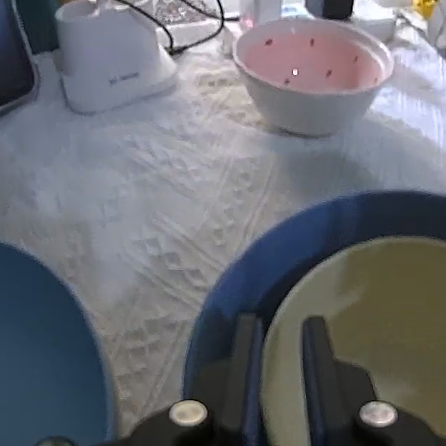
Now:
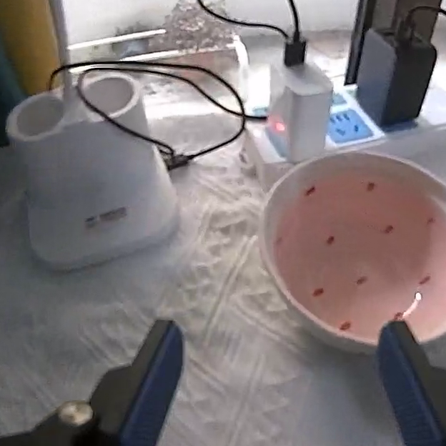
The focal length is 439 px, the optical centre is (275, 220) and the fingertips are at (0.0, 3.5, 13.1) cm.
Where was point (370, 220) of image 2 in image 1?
[314, 68]
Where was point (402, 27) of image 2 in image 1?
out of view
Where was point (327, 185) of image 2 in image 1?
[280, 39]
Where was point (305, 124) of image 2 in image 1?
[263, 7]
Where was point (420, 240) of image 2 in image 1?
[351, 74]
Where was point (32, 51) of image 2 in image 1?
out of view
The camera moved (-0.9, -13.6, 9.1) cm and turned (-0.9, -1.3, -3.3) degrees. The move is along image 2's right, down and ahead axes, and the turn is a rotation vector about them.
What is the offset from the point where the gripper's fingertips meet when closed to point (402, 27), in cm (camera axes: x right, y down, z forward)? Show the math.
Match in image 1: out of view, so can't triangulate
Depth by eye ≈ 26.3 cm
Right of the camera ≈ 8.4 cm
Down from the camera ≈ -12.8 cm
Offset = (right, down, depth) − fingertips = (8.4, -12.8, 26.3) − (0.0, 3.5, 13.1) = (8.4, -16.3, 13.2) cm
Would the fingertips close on that exact spot? no
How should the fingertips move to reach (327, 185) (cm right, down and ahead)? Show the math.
Match in image 1: (280, 39)
Lens distortion: too large to triangulate
Depth by eye ≈ 25.4 cm
Right of the camera = (x − centre x) × depth ÷ focal length = (327 − 275) × 25.4 ÷ 439 = 3.0 cm
Down from the camera = (y − centre y) × depth ÷ focal length = (185 − 220) × 25.4 ÷ 439 = -2.0 cm
Offset = (right, down, depth) − fingertips = (3.0, -2.0, 25.4) − (0.0, 3.5, 13.1) = (3.0, -5.5, 12.3) cm
Would the fingertips close on that exact spot? no
